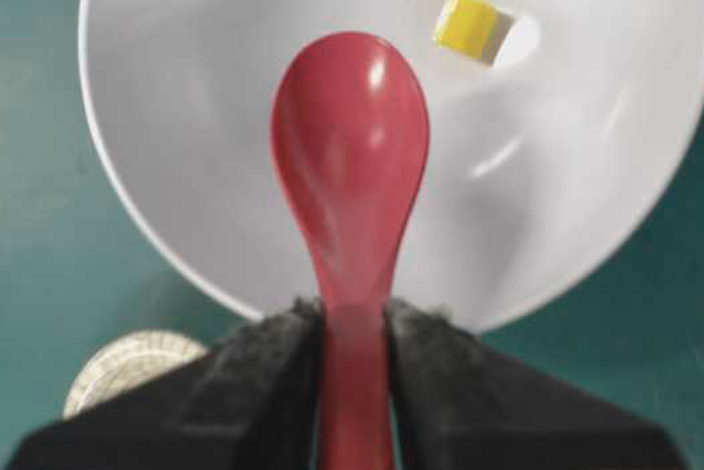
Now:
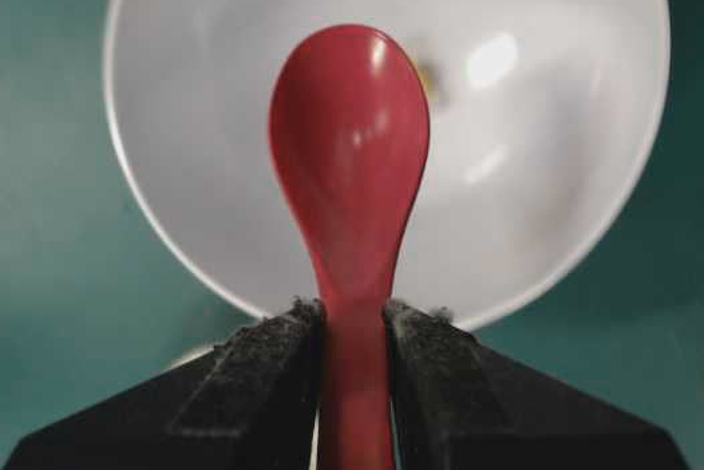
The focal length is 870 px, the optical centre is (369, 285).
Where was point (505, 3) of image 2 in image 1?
[527, 10]
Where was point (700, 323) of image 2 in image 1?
[685, 381]
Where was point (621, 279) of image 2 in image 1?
[607, 322]
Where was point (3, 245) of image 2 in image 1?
out of view
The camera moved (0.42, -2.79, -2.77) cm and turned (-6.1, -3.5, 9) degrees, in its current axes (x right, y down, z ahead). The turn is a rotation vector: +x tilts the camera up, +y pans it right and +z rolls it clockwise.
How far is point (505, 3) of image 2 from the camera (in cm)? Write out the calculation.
In image 1: (527, 10)
Lens distortion: small
Corrected for the turn = (527, 10) rotated by (6.1, 3.5, -9) degrees = (535, -127)
Shift in y = -127 - 3 = -130 px
Pixels from centre = -127 - 285 = -412 px
Depth = (focal length * move down - pixels from centre * move ahead) / shift = (870 * (-2.79) - (-412) * (-2.77)) / (-130) = (-2427.3 - 1141.24) / (-130) = -3568.54 / (-130) = 27.5 cm
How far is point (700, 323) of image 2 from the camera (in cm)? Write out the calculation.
In image 1: (685, 381)
Lens distortion: small
Corrected for the turn = (685, 381) rotated by (6.1, 3.5, -9) degrees = (750, 234)
Shift in y = 234 - 323 = -89 px
Pixels from centre = 234 - 285 = -51 px
Depth = (focal length * move down - pixels from centre * move ahead) / shift = (870 * (-2.79) - (-51) * (-2.77)) / (-89) = (-2427.3 - 141.27) / (-89) = -2568.57 / (-89) = 28.9 cm
